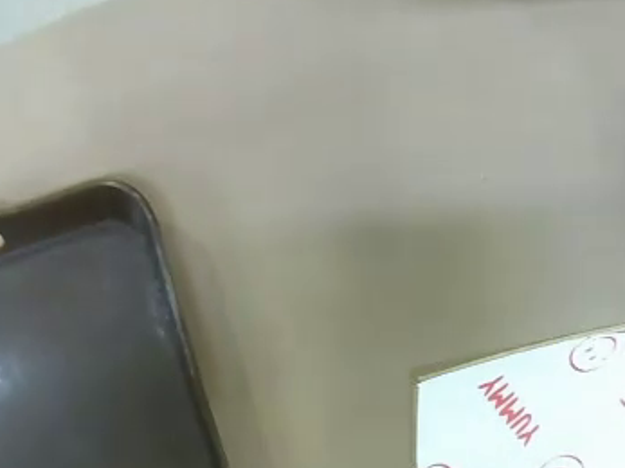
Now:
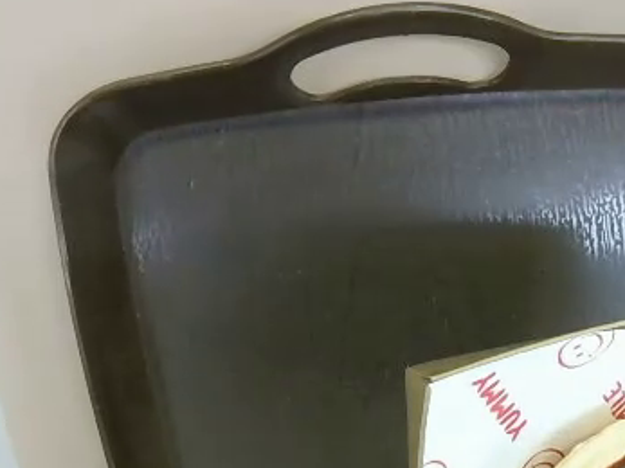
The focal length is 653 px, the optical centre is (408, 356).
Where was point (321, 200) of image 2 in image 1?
out of view
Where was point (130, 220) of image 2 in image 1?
out of view
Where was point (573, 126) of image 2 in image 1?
[63, 262]
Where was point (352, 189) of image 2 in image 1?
out of view
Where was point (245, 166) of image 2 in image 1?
out of view
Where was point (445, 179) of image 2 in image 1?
out of view
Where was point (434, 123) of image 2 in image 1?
out of view
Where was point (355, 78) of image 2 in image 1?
out of view
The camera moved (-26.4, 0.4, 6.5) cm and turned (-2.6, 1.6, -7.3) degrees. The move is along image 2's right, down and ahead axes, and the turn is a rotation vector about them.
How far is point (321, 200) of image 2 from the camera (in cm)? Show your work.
Match in image 1: out of view, so can't triangulate
Depth ≈ 26.1 cm
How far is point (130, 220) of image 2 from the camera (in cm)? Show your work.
Match in image 1: out of view, so can't triangulate
Depth ≈ 25.7 cm
